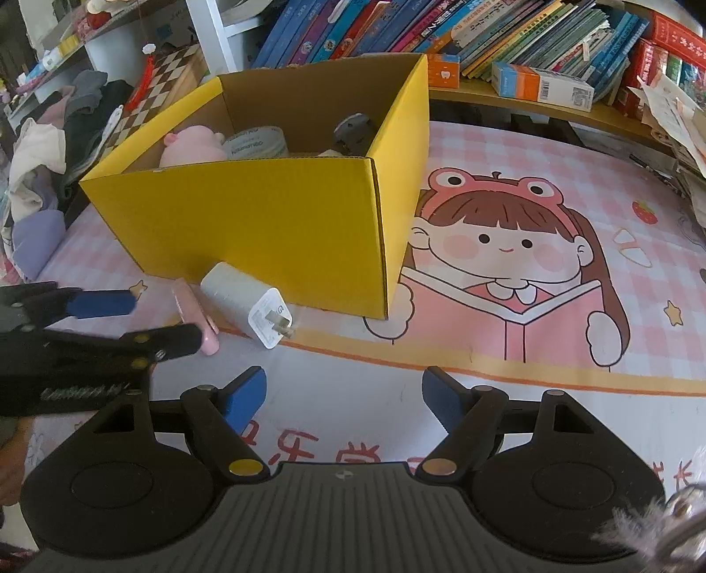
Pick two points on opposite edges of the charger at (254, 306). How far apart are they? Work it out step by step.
Real size ≈ 6.5 cm
Endpoints: (209, 272), (287, 331)
Size in the image = √((287 - 209)² + (331 - 272)²) = 98 px
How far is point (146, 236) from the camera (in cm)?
21.9
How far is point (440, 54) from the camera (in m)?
0.360
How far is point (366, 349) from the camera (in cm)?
20.4
